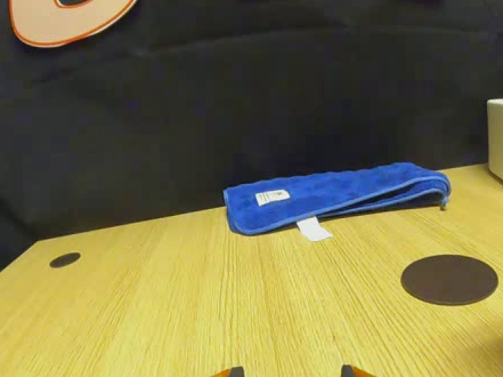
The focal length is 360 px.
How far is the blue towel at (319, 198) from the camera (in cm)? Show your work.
Actual size ~ 34.9 cm
Opposite edges: (226, 212), (447, 180)
Size in the image = sqrt((447 - 226)**2 + (212 - 180)**2) = 223 px
Distance from the camera = focal length * actual size / size in the image = 360 * 34.9 / 223 = 56.3 cm
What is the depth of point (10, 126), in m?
0.483
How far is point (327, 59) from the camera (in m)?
0.532
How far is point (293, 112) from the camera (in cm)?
57.5
